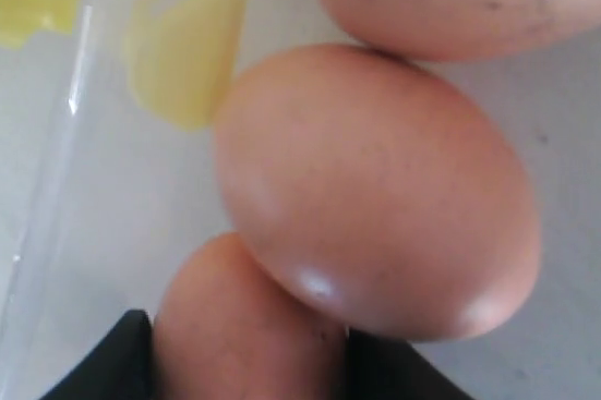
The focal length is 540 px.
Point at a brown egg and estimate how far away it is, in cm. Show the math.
Position in the image: (249, 363)
Edge pixels: (155, 362), (344, 362)
Size in pixels = 344 − 155 = 189 px
Actual size ≈ 3.6 cm
Depth = focal length × actual size ÷ size in pixels = 540 × 3.6 ÷ 189 = 10.3 cm
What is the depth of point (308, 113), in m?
0.082
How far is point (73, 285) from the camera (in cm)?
18.4
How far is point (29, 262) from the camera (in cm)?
19.4
